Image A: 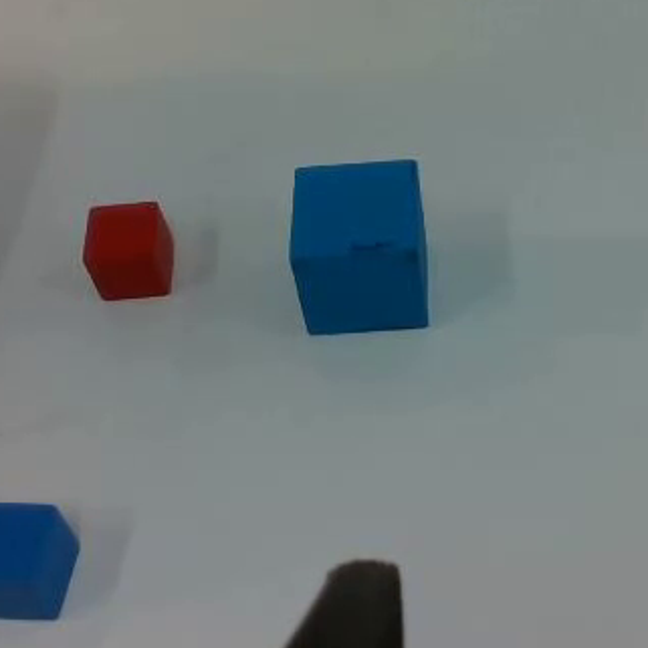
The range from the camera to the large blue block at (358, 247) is 46.4 cm.
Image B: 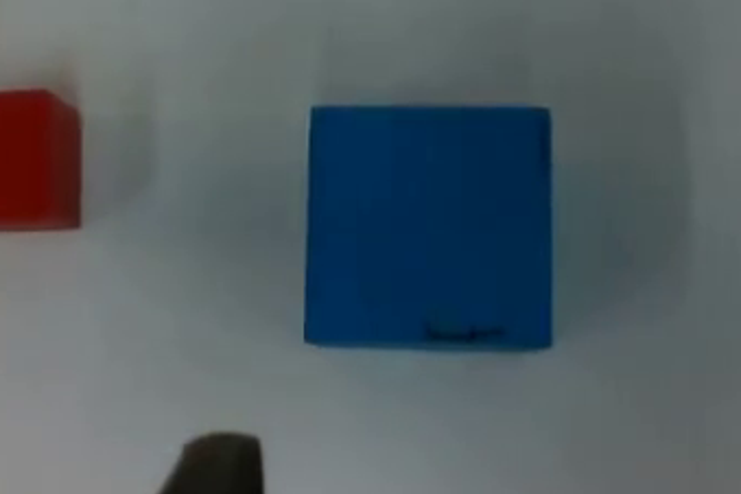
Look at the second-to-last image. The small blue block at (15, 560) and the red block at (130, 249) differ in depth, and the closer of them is the small blue block.
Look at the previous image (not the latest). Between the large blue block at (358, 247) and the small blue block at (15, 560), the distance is 16.2 cm.
